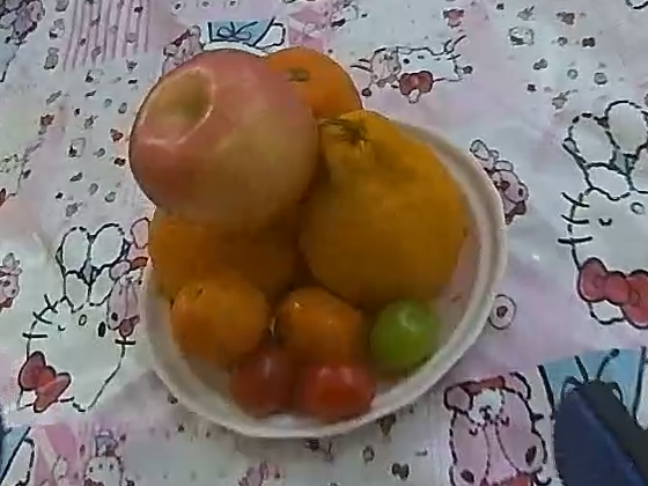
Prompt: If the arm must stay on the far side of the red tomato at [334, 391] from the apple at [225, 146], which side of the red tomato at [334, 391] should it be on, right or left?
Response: right

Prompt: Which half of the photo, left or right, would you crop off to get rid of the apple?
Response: left

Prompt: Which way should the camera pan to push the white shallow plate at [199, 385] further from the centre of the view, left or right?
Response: right

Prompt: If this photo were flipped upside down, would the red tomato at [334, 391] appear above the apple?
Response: yes

